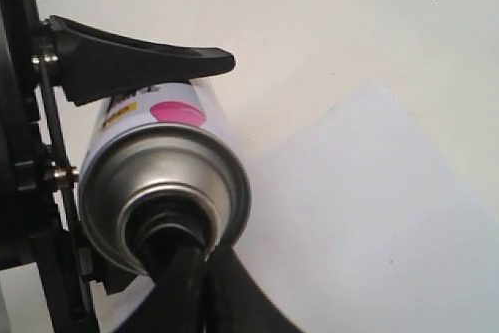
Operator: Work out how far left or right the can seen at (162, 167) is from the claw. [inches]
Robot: left: 0.5
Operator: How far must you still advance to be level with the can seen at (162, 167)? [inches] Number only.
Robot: 2.2
